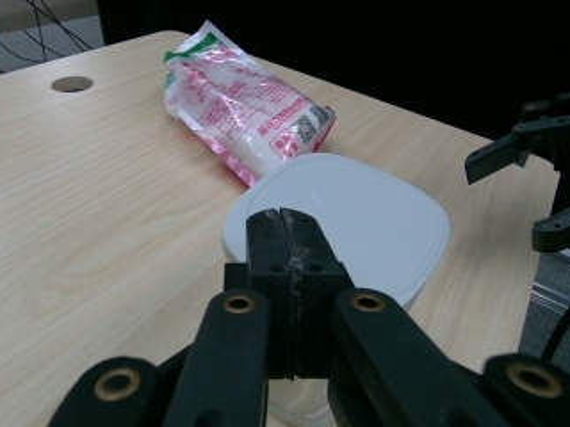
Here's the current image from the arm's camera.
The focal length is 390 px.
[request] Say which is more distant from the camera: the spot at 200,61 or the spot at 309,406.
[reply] spot at 200,61
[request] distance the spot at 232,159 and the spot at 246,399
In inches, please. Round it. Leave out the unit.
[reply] 12
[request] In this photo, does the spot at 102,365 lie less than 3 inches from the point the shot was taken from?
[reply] yep
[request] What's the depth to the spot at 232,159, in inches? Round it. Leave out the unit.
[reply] 13
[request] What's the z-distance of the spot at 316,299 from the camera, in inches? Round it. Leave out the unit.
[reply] 3
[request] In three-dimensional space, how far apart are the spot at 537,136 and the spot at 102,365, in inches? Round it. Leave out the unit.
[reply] 13
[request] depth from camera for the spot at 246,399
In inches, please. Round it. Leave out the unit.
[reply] 2
